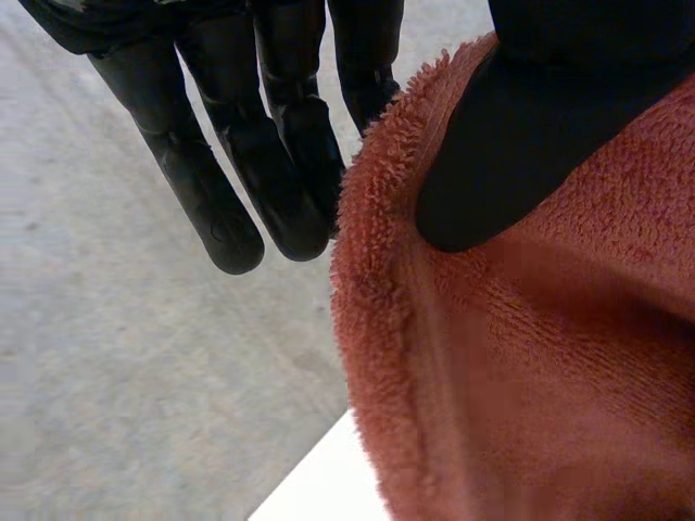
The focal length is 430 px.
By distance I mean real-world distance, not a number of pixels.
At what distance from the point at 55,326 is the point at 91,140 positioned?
0.839 ft

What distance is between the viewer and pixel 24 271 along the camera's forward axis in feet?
1.749

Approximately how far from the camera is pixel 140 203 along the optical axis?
60.1 cm

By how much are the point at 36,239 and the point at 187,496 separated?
394 millimetres

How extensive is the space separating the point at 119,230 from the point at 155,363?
18.9cm

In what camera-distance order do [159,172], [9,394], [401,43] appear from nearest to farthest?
[9,394] < [159,172] < [401,43]

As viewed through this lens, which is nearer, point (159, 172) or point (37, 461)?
point (37, 461)

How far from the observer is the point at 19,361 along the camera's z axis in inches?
20.39

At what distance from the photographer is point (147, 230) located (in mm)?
600

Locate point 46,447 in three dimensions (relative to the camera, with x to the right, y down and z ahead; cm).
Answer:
(-37.0, 22.5, 51.7)

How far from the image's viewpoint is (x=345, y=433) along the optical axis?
2.051 feet

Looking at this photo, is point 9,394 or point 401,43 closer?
point 9,394

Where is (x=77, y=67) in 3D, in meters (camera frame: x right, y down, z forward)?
(-0.379, -0.275, 0.590)

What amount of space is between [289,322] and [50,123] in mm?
429

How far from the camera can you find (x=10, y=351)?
0.516 metres

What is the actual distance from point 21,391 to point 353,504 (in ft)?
1.385

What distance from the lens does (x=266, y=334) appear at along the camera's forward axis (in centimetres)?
65.0

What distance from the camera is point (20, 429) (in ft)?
1.671

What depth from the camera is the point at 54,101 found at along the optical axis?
0.573m

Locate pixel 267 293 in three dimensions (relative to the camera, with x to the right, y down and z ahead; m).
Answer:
(-0.125, 0.046, 0.660)

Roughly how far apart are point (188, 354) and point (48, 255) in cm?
22.0

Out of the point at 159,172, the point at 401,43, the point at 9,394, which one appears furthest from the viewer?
the point at 401,43

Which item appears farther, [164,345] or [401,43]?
[401,43]
